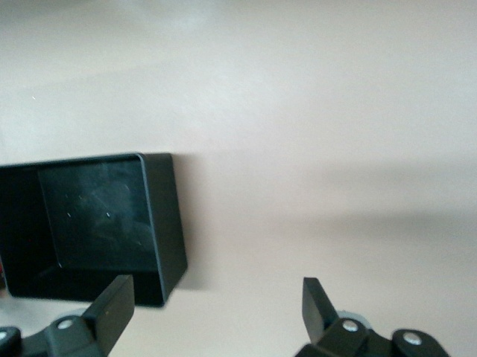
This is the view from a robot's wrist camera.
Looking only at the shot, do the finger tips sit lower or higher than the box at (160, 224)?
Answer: Lower
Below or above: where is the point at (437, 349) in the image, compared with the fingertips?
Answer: Below
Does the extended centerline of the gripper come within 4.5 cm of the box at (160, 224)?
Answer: No
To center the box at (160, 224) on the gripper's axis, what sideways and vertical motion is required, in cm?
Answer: Left: 10.4 cm, then down: 3.6 cm
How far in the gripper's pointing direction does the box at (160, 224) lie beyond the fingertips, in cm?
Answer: 25.9 cm
